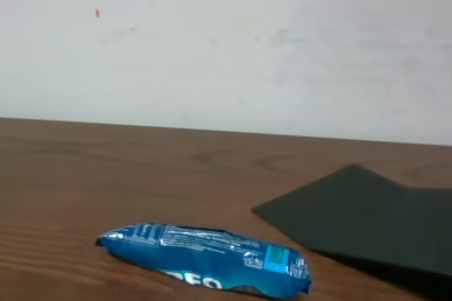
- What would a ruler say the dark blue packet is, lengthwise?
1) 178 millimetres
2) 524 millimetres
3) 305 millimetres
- 1
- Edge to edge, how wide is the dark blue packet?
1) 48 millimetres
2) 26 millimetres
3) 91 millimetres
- 1
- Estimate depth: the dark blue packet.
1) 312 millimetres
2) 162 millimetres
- 1
